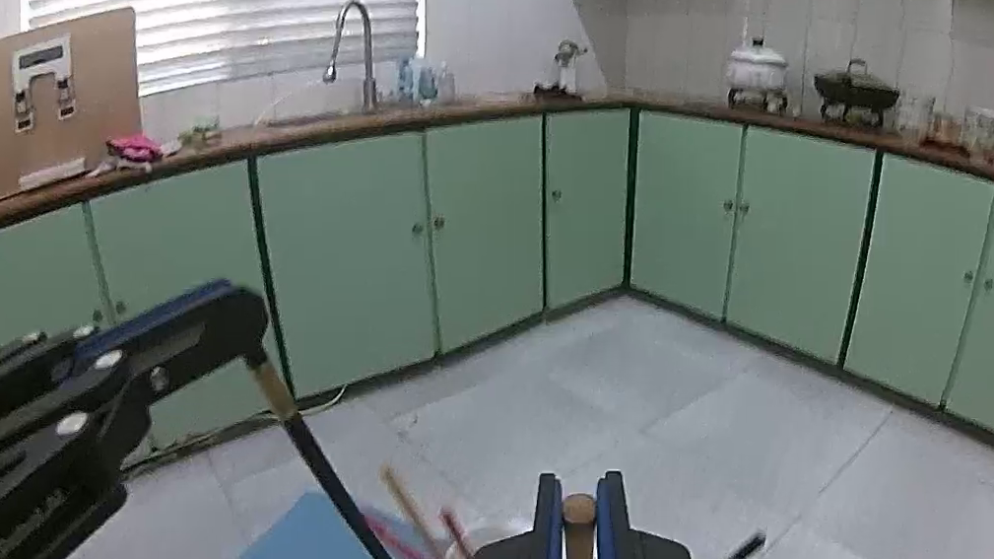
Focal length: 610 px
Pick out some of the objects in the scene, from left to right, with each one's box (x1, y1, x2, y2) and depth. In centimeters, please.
1. white pot: [725, 38, 787, 93], 190.5 cm
2. glass jar: [894, 95, 935, 146], 147.3 cm
3. glass jar: [929, 110, 962, 149], 147.4 cm

